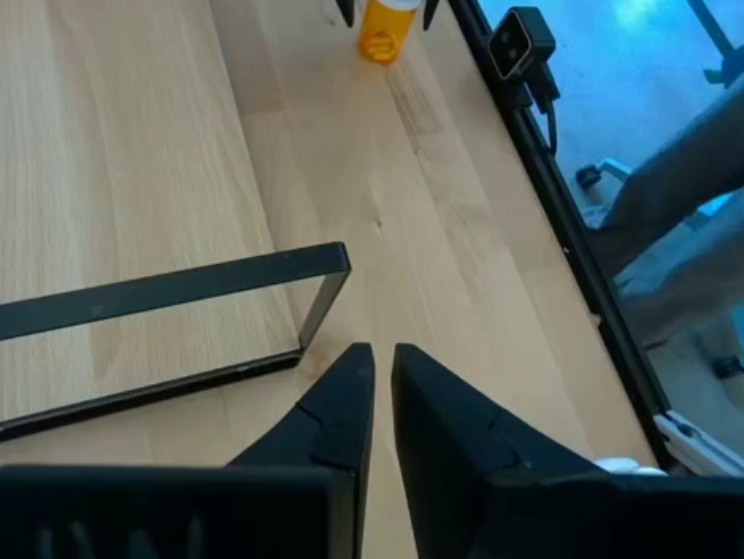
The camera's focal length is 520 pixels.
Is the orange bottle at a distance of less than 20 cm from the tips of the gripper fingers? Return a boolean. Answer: false
